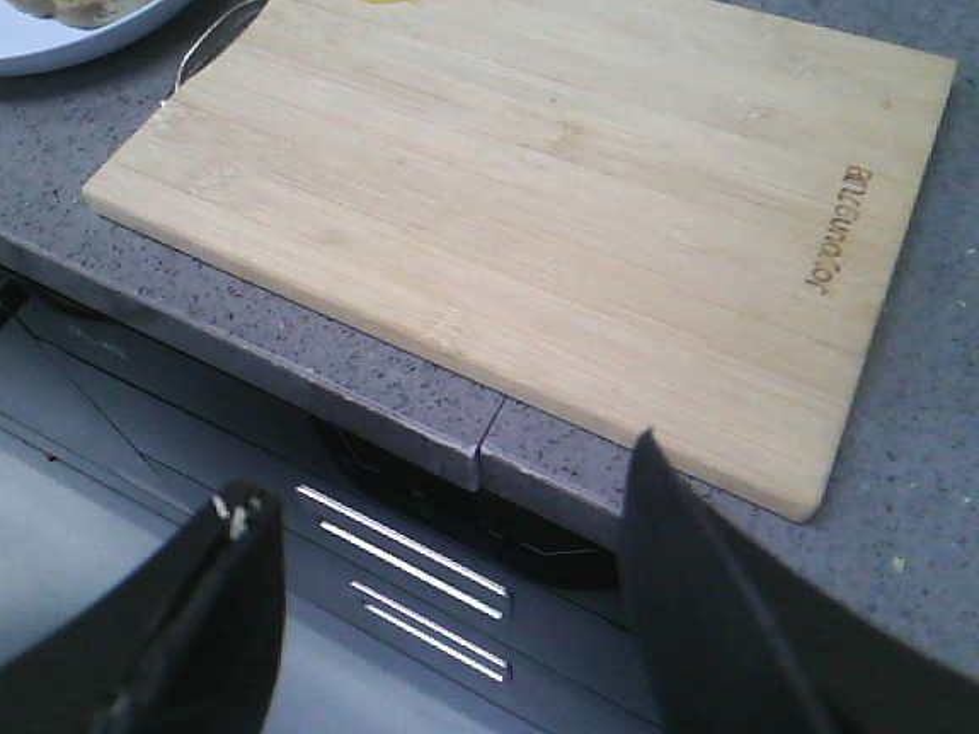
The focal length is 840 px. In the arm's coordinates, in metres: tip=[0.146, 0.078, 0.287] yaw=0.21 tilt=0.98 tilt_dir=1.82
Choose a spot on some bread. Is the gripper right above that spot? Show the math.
Bread: pixel (80, 0)
Going straight down, the gripper lands: below the picture
Offset right in the picture ≈ -0.197 m
Offset up in the picture ≈ 0.351 m
Picture right, in the arm's axes = (cos(yaw), sin(yaw)) = (cos(0.21), sin(0.21)) = (0.978, 0.208)
Picture up, in the arm's axes = (-sin(yaw), cos(yaw)) = (-0.208, 0.978)
Move = offset right × picture right + offset up × picture up = -0.197 × (0.978, 0.208) + 0.351 × (-0.208, 0.978) = (-0.266, 0.302) m
Target = tip + move = (0.146, 0.078) + (-0.266, 0.302) = (-0.120, 0.380) m
Length of the move = √((-0.266)² + 0.302²) = 0.402 m
Lined up (within 0.02 m)? 0.402 ≥ 0.02, so no
